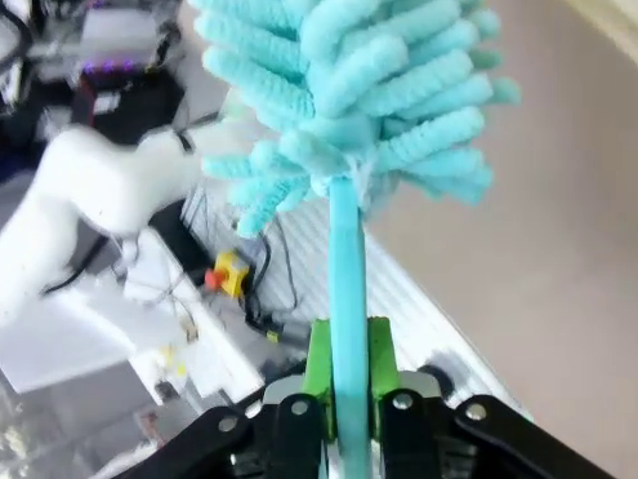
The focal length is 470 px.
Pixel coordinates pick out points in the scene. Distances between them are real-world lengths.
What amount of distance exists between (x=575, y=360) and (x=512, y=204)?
193 mm

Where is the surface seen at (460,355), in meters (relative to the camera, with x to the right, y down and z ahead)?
(0.215, 0.177, 0.679)

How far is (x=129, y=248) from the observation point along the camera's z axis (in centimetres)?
107.1

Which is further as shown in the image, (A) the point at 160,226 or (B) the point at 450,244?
(A) the point at 160,226

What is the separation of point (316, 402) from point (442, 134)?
0.079 metres

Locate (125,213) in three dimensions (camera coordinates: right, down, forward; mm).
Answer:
(-252, -32, 576)

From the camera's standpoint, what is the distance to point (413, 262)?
61.1 cm

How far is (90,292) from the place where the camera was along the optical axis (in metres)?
0.936

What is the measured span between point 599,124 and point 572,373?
0.276m

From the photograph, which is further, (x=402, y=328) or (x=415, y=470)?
(x=402, y=328)

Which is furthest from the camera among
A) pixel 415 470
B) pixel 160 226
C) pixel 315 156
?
pixel 160 226

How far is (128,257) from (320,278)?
1.710 ft

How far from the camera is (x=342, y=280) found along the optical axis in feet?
0.403

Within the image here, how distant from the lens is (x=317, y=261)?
32.77 inches

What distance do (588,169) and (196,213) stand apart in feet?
2.686

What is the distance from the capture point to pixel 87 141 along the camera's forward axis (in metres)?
0.606

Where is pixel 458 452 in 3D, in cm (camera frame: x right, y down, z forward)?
(3.1, 4.8, 9.6)

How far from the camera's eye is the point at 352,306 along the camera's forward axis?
120mm

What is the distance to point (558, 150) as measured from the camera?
43.7 centimetres

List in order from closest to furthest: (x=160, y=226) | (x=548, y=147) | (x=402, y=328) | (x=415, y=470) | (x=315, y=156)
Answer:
(x=415, y=470) < (x=315, y=156) < (x=548, y=147) < (x=402, y=328) < (x=160, y=226)

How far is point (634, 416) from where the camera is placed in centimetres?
41.6

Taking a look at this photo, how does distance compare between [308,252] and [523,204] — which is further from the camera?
[308,252]

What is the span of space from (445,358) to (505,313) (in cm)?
20.4
